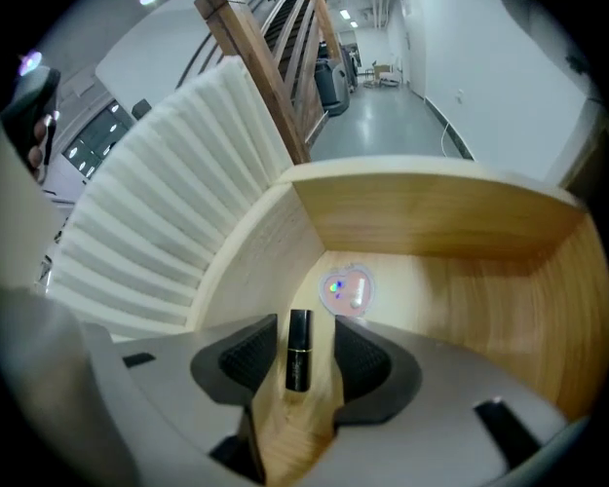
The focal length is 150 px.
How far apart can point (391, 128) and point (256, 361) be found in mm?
1855

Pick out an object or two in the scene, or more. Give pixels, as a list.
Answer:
- open wooden drawer [431,220]
- ribbed white panel [167,220]
- black lipstick [297,351]
- pink heart-shaped compact [345,291]

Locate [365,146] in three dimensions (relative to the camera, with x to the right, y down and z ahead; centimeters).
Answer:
(52.0, -83.3, 108.1)

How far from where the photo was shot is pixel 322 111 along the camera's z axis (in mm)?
1377

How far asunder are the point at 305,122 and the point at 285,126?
61.7 cm

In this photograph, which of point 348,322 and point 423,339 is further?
point 348,322

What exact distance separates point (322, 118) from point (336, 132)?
12.18 inches

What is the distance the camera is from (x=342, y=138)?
4.060 ft

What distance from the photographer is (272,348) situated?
9.0cm

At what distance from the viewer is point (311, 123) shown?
1.225 meters

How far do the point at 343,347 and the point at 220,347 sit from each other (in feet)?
0.238

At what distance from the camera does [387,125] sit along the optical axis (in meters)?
1.174

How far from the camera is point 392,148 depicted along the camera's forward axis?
978mm

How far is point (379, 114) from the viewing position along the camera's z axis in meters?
1.336

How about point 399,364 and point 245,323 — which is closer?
point 399,364

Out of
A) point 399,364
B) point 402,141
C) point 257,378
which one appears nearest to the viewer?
point 399,364

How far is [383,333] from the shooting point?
0.209 feet

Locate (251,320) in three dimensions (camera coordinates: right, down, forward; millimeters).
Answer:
(-33, 48, 83)
